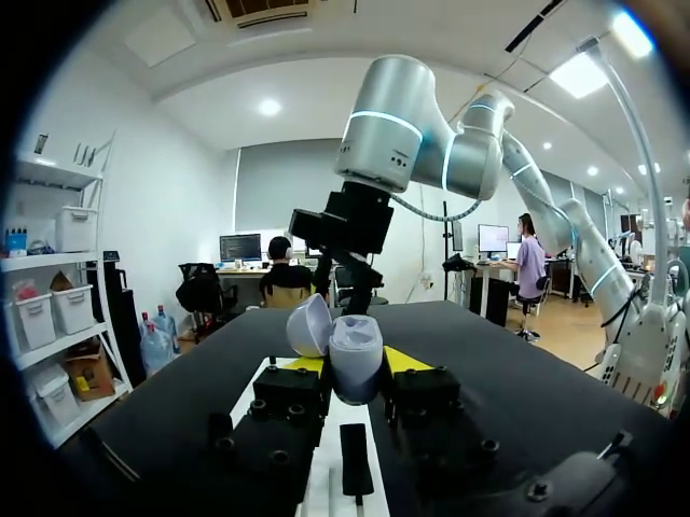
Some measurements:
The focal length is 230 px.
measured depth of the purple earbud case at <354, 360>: 9.4 centimetres.
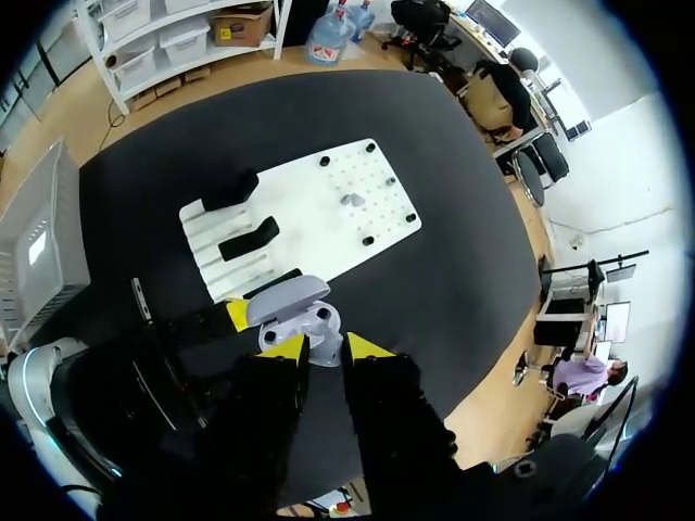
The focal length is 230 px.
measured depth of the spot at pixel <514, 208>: 44.2 centimetres.
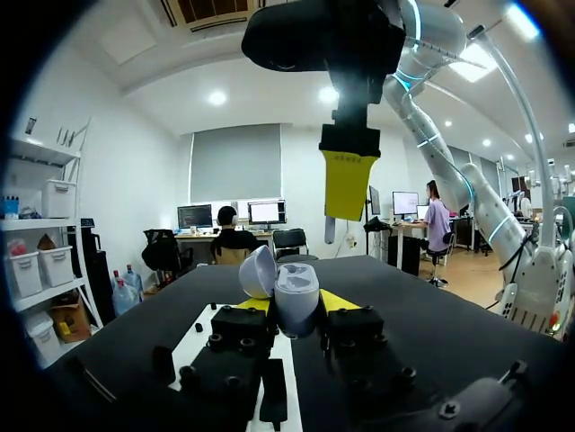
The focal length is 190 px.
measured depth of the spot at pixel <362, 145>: 7.4 centimetres.
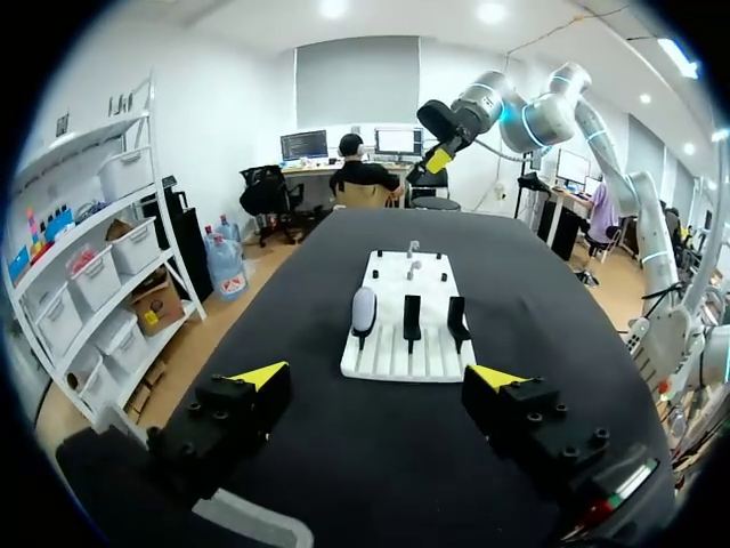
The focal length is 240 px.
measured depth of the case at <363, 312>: 28.6 centimetres.
